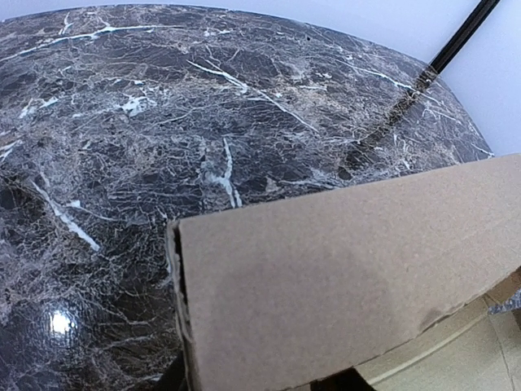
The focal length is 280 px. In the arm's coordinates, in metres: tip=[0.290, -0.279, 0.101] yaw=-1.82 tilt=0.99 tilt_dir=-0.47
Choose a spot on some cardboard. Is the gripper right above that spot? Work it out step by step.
Cardboard: at (297, 289)
Going straight down, the gripper lands at: (260, 344)
Offset right in the image: about -0.006 m, ignoring height (the point only appears right of the landing spot because of the viewpoint)
Offset up in the image: about 0.012 m
Image right, in the arm's axes = (cos(yaw), sin(yaw)) = (cos(-1.82), sin(-1.82)) = (-0.247, -0.969)
Image up, in the arm's axes = (-sin(yaw), cos(yaw)) = (0.969, -0.247)
Move = offset right * image right + offset up * image up = -0.006 * (-0.247, -0.969) + 0.012 * (0.969, -0.247) = (0.013, 0.003) m
New position = tip + move = (0.290, -0.279) + (0.013, 0.003) = (0.303, -0.276) m
Length of the move = sqrt(0.013^2 + 0.003^2) = 0.013 m
Lined up (within 0.02 m)? 0.013 < 0.02, so yes
